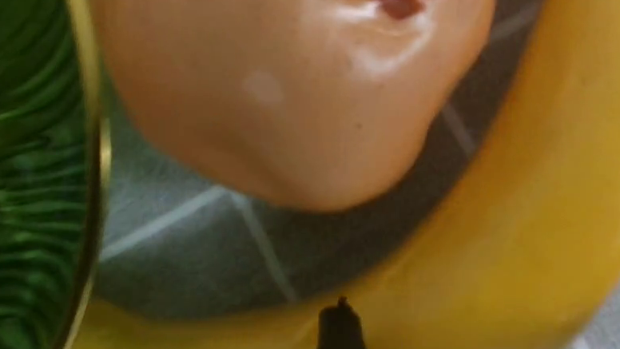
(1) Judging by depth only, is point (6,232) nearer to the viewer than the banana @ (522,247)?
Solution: No
